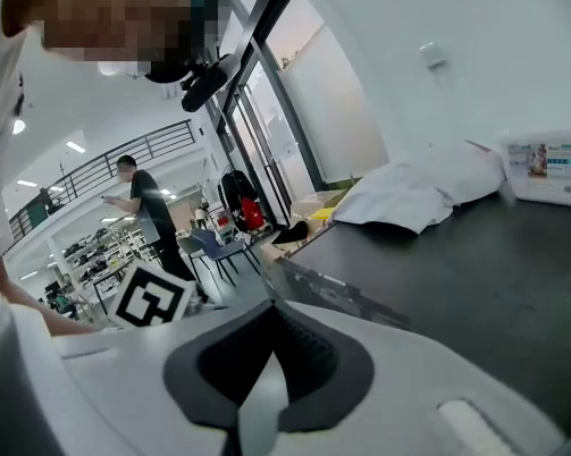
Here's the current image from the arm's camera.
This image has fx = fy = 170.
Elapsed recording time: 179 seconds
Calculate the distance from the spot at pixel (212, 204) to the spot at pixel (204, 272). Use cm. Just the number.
165

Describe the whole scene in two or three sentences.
A black gripper is at the bottom of a tilted, wide-angle view of a bright indoor space, with a dark tabletop on the right holding a crumpled white cloth and a plastic container with a printed label. In the background, a person in dark clothes stands near chairs and cluttered shelves, below a railed upper level. Another person, whose face is pixelated, is close to the camera at the upper left, and a black-and-white square marker is at the lower left.

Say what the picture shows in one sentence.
The picture shows a gripper's view of a dark table with a white cloth on it, in a bright room with people, chairs and tall glass doors.

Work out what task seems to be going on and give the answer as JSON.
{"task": "unclear; possibly handling the white cloth on the dark table", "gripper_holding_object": false}

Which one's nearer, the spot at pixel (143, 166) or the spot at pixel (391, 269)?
spot at pixel (391, 269)

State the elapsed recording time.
The elapsed recording time is 179 seconds.

